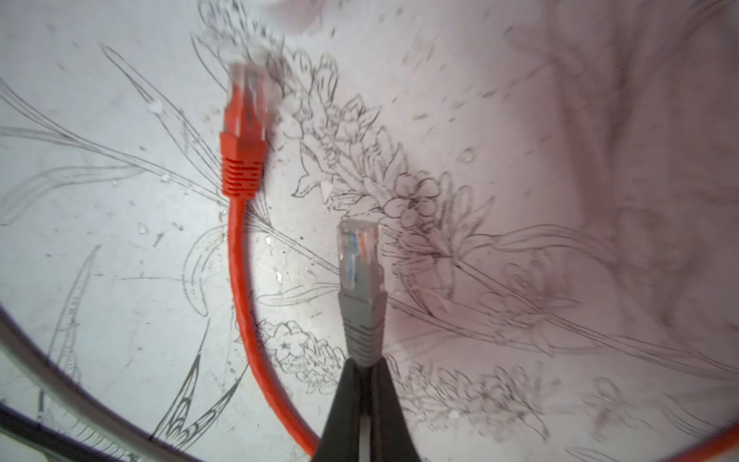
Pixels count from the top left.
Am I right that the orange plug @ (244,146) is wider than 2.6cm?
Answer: No
